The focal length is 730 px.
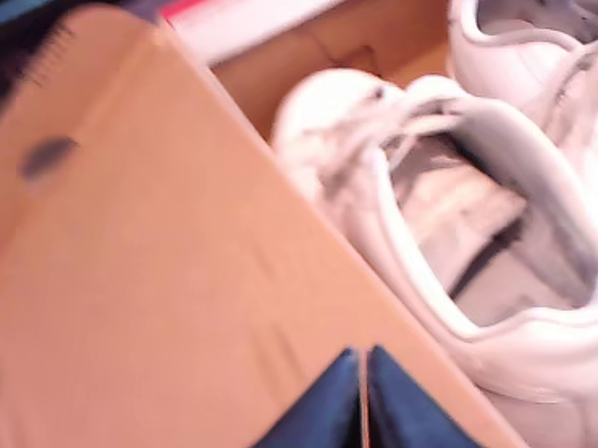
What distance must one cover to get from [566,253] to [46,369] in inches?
9.68

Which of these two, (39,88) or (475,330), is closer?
(475,330)

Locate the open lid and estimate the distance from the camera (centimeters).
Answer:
(134, 300), 32.8 centimeters

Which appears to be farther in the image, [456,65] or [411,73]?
[411,73]

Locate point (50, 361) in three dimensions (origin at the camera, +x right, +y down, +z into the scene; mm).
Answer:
(-117, 65, 358)

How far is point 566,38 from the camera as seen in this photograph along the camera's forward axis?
0.320m

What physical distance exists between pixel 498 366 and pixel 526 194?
106 mm

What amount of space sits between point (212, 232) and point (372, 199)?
0.222ft

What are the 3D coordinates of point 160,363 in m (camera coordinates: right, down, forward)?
(-0.055, 0.056, 0.299)

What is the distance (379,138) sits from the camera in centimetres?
30.9

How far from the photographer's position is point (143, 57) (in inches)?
15.91

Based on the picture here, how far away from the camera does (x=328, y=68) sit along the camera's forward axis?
46.7 cm

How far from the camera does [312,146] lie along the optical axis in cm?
40.3

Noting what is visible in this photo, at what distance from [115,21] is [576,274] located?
0.277m

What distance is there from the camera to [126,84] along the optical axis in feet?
1.335

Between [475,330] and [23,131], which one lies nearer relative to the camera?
[475,330]

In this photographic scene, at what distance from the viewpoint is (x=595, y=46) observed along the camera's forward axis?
12.11 inches

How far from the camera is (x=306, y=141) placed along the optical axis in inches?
16.07
